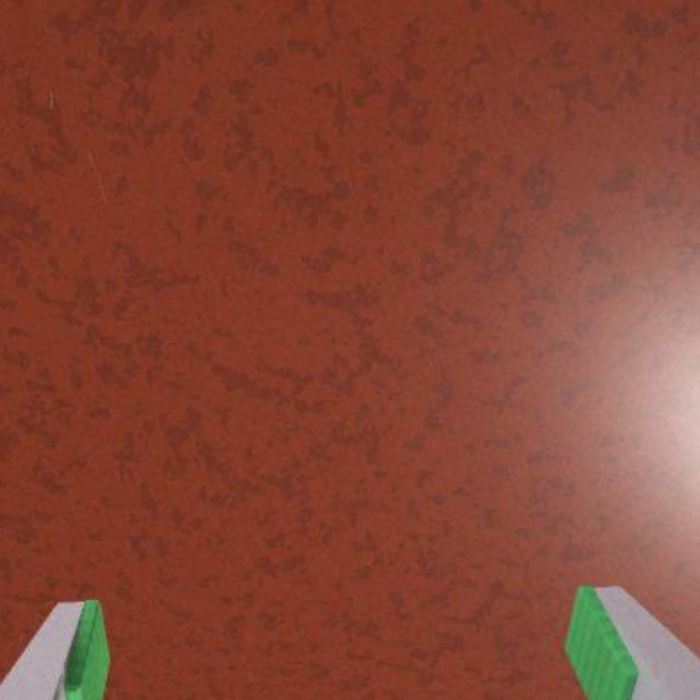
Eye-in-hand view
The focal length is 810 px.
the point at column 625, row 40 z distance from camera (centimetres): 16.9
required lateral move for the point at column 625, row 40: right
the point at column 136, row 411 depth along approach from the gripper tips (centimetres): 11.9
